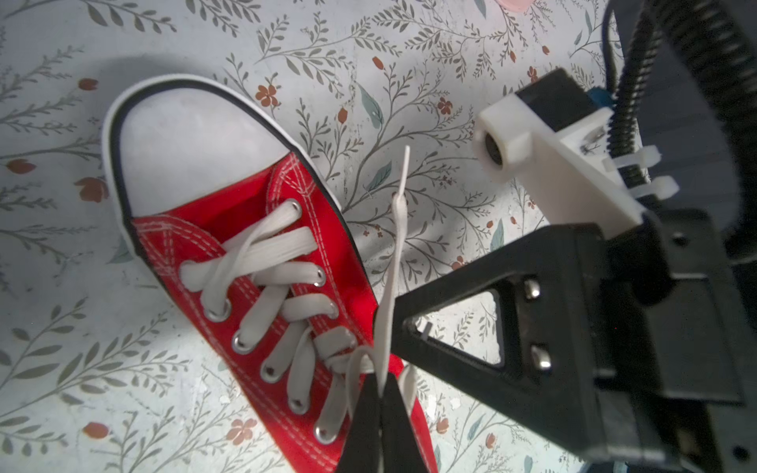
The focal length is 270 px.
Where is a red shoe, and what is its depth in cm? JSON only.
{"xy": [232, 224], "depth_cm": 11.1}
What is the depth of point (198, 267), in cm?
9.8
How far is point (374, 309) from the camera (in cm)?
13.4
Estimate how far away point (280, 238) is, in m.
0.110
